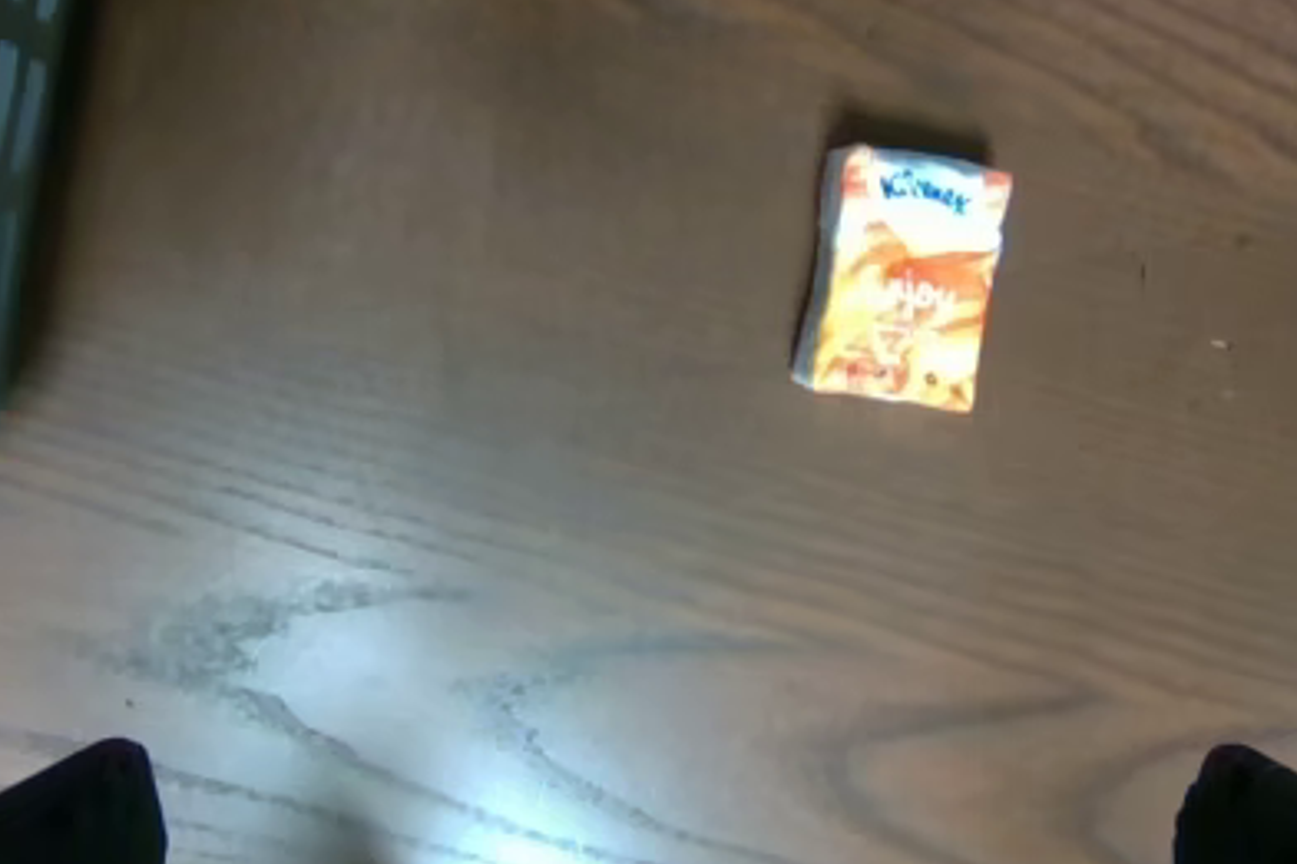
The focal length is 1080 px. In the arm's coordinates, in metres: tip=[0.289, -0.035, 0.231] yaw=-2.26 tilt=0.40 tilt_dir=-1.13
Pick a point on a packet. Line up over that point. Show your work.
Packet: at (914, 206)
Spot straight below the gripper: (519, 458)
Offset right in the picture ~ 0.111 m
Offset up in the picture ~ 0.076 m
Picture right, in the arm's axes = (cos(yaw), sin(yaw)) = (cos(-2.26), sin(-2.26)) = (-0.636, -0.772)
Picture up, in the arm's axes = (-sin(yaw), cos(yaw)) = (0.772, -0.636)
Move = offset right * picture right + offset up * picture up = 0.111 * (-0.636, -0.772) + 0.076 * (0.772, -0.636) = (-0.012, -0.134) m
Target = tip + move = (0.289, -0.035) + (-0.012, -0.134) = (0.277, -0.169) m
Distance to move = sqrt((-0.012)**2 + (-0.134)**2) = 0.135 m
Lined up before the move (within 0.02 m)? 0.135 >= 0.02, so no
